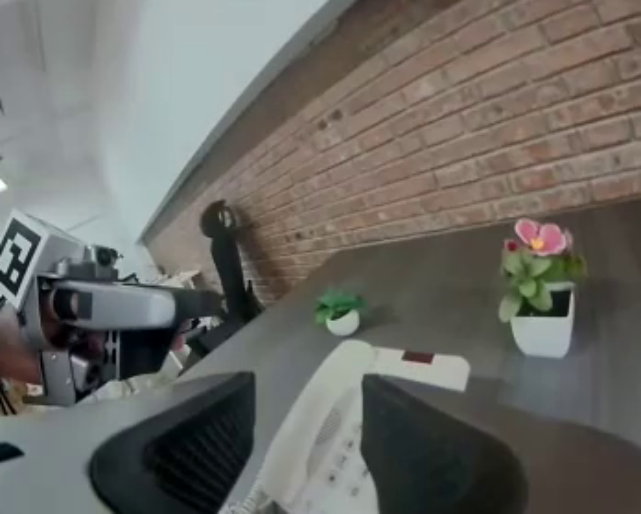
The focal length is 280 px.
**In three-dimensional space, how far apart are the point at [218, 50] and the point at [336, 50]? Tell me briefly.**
Best guess: 433mm.

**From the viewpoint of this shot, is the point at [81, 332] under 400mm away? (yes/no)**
Yes.

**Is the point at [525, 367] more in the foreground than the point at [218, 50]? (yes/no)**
Yes.

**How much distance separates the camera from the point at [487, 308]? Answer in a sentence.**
The depth is 410mm.

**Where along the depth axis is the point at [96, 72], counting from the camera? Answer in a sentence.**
The depth is 1793mm.

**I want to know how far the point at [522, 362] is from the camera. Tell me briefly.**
Roughly 292mm from the viewpoint.

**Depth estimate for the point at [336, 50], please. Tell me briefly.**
Maybe 690mm.

